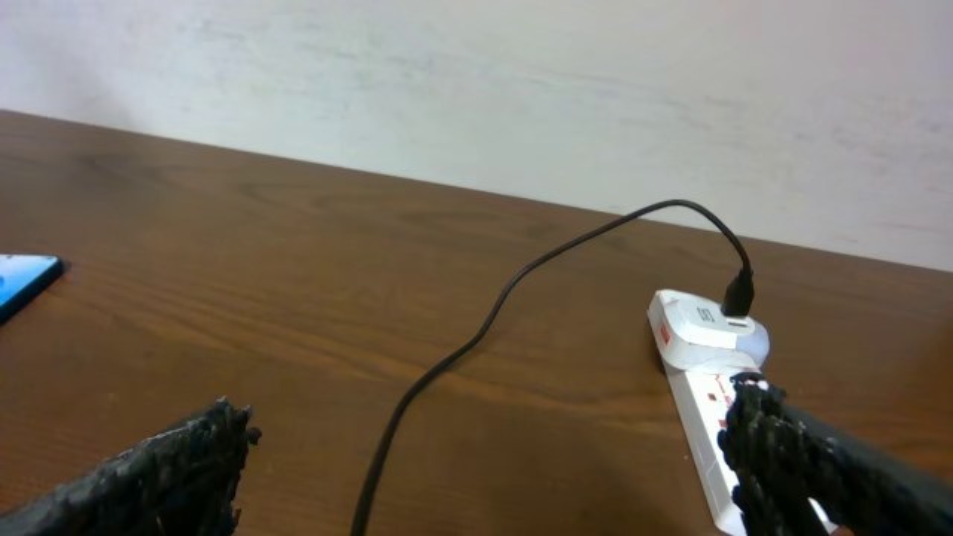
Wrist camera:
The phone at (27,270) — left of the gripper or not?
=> Yes.
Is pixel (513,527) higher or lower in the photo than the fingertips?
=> Lower.
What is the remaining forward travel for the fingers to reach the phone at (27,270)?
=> Roughly 25.3 cm.
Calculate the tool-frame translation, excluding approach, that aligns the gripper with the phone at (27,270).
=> 33.8 cm to the left and 8.2 cm down.
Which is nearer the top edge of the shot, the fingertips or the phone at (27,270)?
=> The phone at (27,270).
